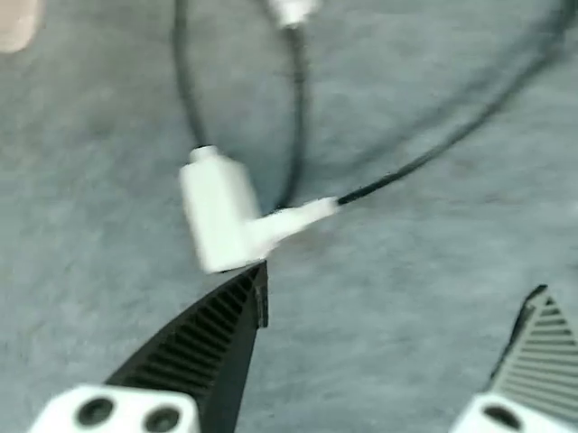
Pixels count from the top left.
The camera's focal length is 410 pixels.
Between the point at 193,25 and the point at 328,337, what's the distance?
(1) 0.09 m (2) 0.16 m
(2) 0.16 m
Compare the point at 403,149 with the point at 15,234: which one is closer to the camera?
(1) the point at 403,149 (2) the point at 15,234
(1) the point at 403,149
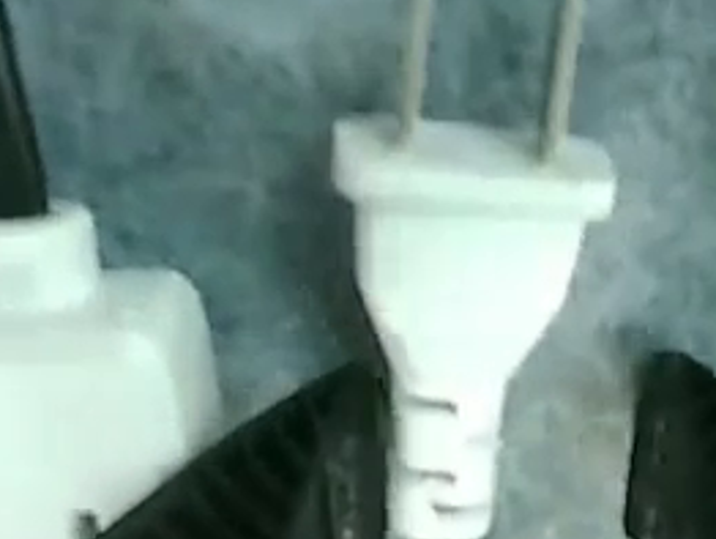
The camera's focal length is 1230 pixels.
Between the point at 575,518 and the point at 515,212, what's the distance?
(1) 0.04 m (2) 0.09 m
(1) 0.04 m
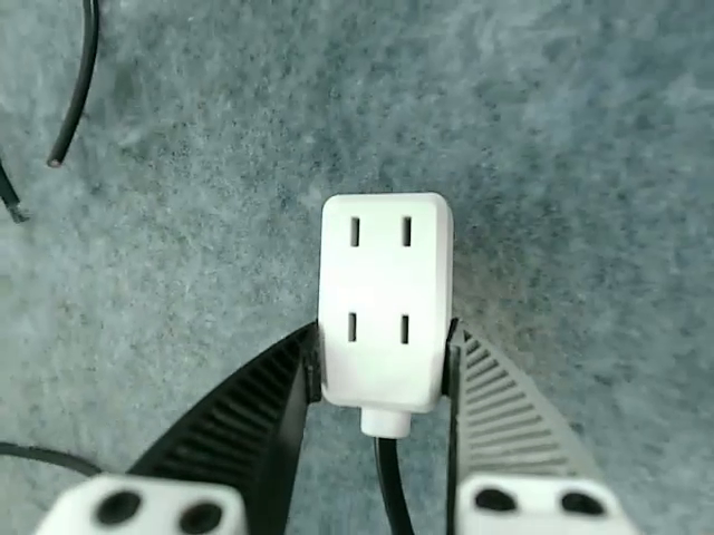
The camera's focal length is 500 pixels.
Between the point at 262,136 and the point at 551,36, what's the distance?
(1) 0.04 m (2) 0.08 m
(2) 0.08 m
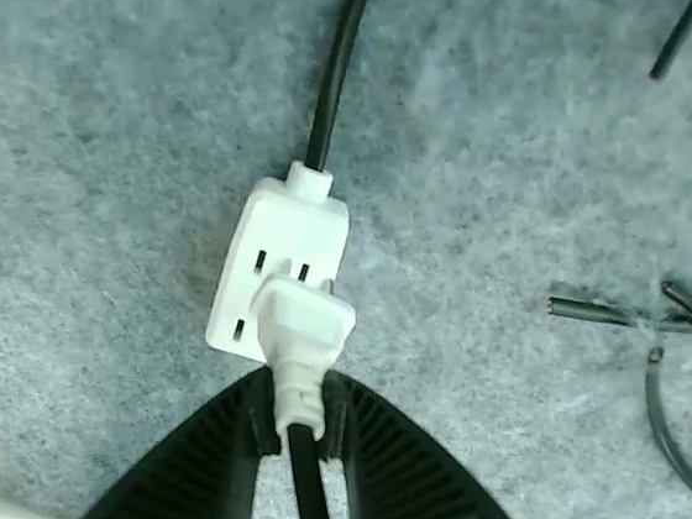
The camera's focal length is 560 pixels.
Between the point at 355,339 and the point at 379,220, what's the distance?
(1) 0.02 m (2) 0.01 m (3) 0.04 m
(3) 0.04 m
